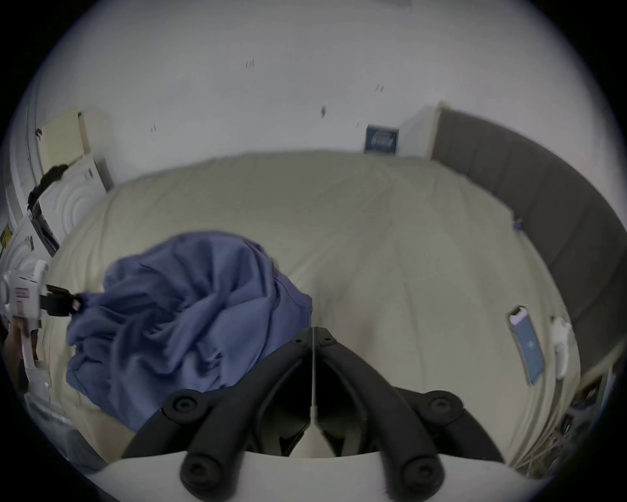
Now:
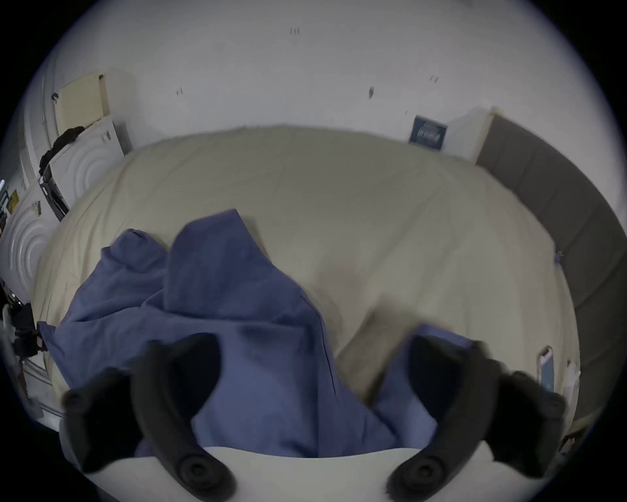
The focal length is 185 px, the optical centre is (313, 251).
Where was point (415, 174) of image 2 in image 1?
[361, 179]
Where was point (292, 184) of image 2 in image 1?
[252, 204]
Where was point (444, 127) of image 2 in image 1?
[395, 131]
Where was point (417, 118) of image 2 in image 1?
[369, 127]
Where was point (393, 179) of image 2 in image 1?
[339, 187]
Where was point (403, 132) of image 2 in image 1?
[357, 143]
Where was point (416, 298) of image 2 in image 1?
[352, 274]
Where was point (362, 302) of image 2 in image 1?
[305, 281]
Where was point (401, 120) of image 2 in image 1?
[354, 132]
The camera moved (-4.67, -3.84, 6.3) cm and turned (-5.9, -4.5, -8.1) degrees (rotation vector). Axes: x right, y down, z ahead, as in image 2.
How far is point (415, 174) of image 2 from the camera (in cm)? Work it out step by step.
In image 1: (361, 179)
Lens distortion: too large to triangulate
Estimated depth ≈ 37.4 cm
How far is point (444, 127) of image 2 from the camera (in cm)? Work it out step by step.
In image 1: (395, 131)
Lens distortion: too large to triangulate
Estimated depth ≈ 60.2 cm
